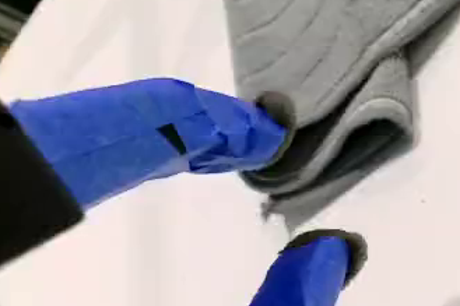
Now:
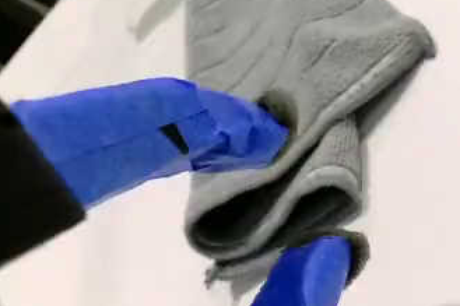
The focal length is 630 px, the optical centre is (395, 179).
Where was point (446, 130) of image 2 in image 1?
out of view
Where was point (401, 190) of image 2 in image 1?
out of view
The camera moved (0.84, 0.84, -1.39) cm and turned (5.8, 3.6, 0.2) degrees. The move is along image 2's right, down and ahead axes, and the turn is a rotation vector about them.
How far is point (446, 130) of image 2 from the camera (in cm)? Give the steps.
Match in image 1: out of view, so can't triangulate
Depth by eye ~ 22.1 cm
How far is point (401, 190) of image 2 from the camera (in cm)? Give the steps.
Match in image 1: out of view, so can't triangulate
Depth by eye ~ 22.3 cm
